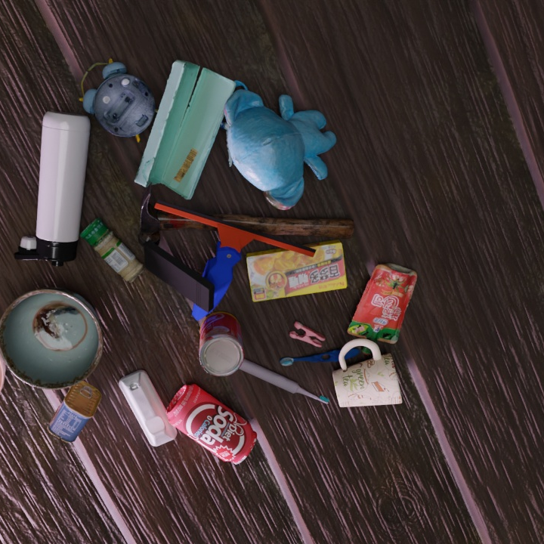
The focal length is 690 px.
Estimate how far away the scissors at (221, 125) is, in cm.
104.8
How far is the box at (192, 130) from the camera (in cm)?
100.9
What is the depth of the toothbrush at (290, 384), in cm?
114.3
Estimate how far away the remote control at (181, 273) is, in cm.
104.4
